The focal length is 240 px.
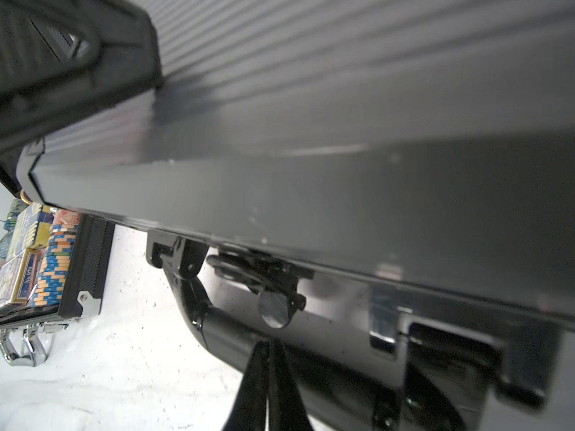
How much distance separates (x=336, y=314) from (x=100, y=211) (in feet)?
0.368

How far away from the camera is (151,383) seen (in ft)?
0.545

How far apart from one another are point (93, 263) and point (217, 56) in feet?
0.859

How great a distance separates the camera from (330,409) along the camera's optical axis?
0.083 m

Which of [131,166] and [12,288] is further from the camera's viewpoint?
[12,288]

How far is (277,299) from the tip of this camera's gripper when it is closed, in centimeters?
2.0

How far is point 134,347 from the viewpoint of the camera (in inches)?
7.33

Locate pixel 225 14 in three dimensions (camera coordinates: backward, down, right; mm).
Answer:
(-73, -58, -19)

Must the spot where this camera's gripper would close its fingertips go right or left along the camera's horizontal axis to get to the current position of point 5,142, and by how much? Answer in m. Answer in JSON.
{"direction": "left", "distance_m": 0.061}

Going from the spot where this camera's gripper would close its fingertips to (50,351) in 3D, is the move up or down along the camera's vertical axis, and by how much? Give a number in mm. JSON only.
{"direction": "down", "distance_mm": 94}

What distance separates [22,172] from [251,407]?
0.167 metres

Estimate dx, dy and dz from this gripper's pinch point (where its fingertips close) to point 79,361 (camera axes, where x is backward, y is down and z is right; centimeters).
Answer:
(-12.5, 8.1, -19.6)

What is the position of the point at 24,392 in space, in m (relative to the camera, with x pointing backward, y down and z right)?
(-0.259, 0.194, -0.309)

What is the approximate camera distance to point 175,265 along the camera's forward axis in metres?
0.119

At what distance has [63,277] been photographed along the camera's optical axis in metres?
0.220

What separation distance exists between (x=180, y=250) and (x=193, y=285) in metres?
0.020

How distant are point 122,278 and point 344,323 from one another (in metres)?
0.219

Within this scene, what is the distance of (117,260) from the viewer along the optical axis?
0.790 feet

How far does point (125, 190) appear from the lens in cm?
7.3

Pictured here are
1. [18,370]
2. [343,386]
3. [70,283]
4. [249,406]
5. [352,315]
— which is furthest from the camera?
[18,370]

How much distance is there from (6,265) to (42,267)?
153 millimetres

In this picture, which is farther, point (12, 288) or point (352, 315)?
point (12, 288)

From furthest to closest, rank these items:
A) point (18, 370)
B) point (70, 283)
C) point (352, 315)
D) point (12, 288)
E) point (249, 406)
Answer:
point (18, 370) → point (12, 288) → point (70, 283) → point (352, 315) → point (249, 406)

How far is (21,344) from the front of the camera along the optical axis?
258mm

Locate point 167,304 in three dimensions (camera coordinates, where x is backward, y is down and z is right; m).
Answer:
(-0.183, 0.065, -0.095)

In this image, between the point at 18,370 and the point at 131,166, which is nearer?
the point at 131,166

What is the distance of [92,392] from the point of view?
0.197 metres
